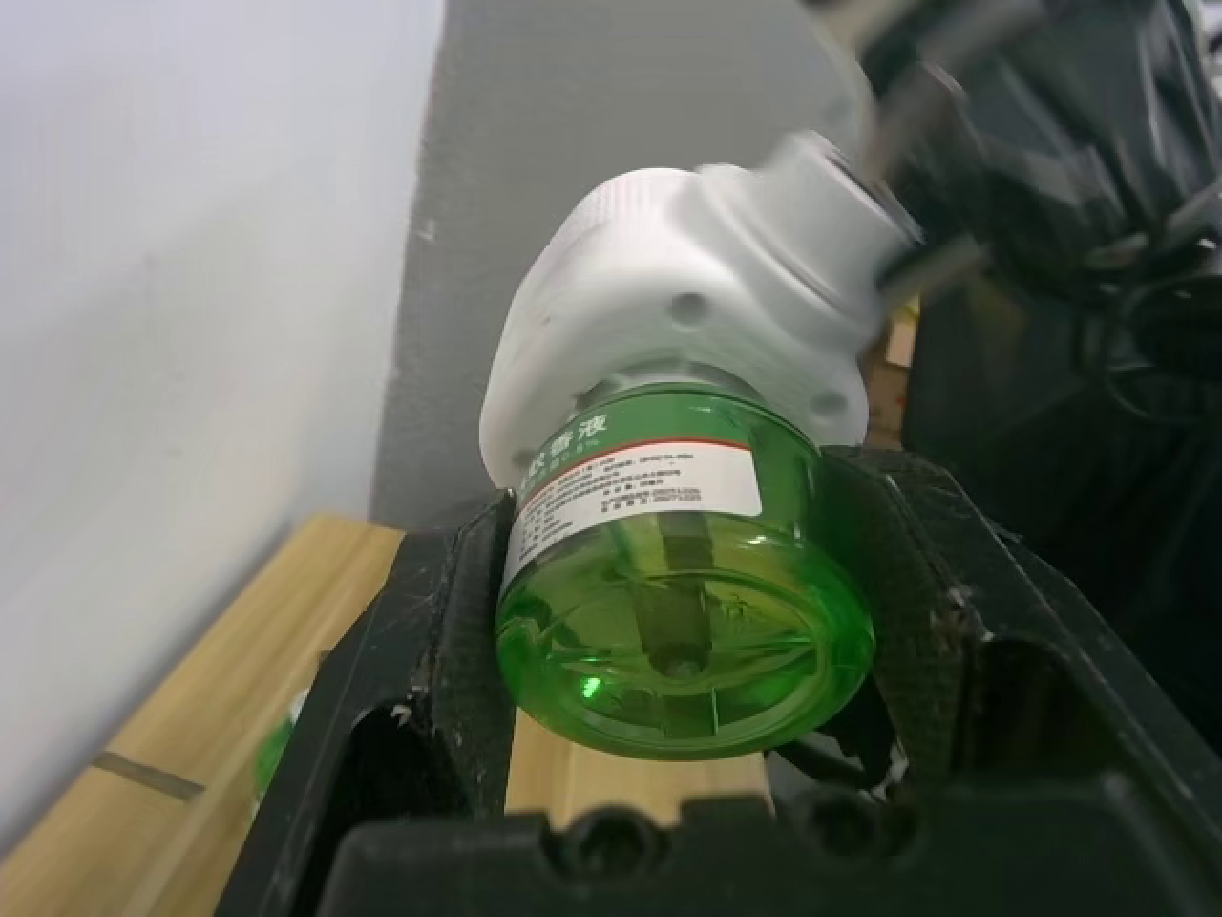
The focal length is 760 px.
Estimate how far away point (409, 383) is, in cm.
70.2
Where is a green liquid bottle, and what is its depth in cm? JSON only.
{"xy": [680, 621], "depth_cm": 8.5}
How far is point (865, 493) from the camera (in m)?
0.086
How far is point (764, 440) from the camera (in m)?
0.093
